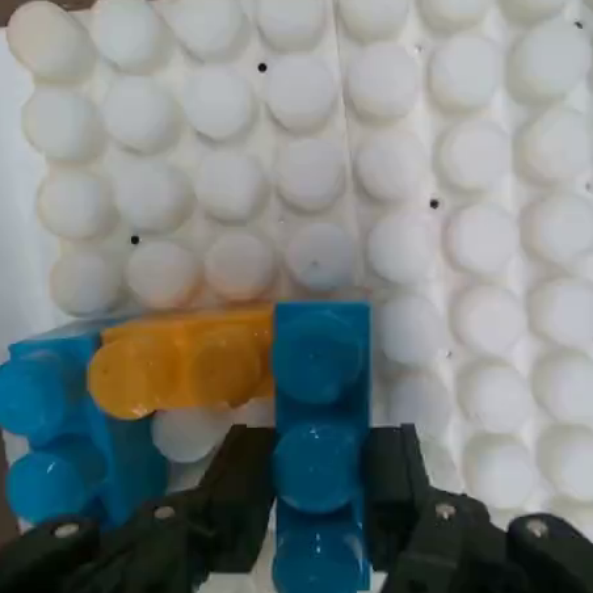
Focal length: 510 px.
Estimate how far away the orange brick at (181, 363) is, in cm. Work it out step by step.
Real size ≈ 3.3 cm
Endpoints: (176, 314), (186, 406)
Size in the image = √((186 - 176)² + (406 - 314)²) = 93 px
Depth = focal length · real size / size in the image = 510 · 3.3 / 93 = 18.1 cm
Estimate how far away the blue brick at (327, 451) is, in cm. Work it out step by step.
Real size ≈ 2.3 cm
Endpoints: (273, 451), (362, 451)
Size in the image = 362 - 273 = 89 px
Depth = focal length · real size / size in the image = 510 · 2.3 / 89 = 13.2 cm
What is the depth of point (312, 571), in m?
0.133
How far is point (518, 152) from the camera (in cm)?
19.5
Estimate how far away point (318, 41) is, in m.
0.194
